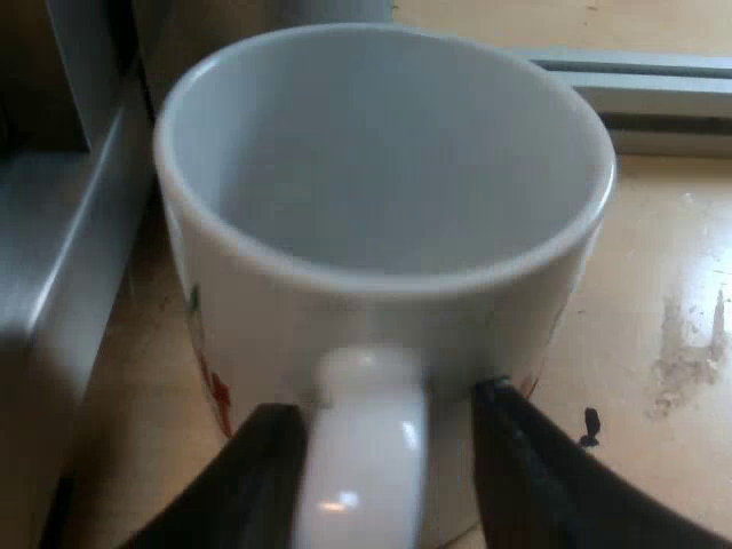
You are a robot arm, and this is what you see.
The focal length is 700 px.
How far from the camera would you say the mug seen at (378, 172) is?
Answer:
Looks like 0.17 m.
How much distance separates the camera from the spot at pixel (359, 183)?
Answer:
About 0.18 m.
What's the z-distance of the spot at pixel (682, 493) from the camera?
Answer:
It's roughly 0.19 m from the lens.
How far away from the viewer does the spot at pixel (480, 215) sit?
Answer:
Its depth is about 0.17 m.
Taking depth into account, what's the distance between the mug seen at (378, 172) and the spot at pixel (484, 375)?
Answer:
Roughly 0.07 m in a straight line.
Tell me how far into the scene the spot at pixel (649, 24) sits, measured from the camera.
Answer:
0.38 m or so.
